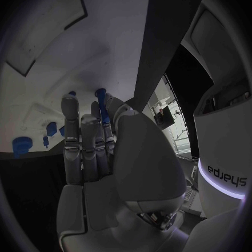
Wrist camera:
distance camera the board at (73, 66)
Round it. 0.06 m
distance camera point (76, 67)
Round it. 0.07 m
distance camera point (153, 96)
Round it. 1.47 m
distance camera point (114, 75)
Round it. 0.12 m
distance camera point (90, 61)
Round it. 0.07 m
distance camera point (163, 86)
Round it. 1.48 m
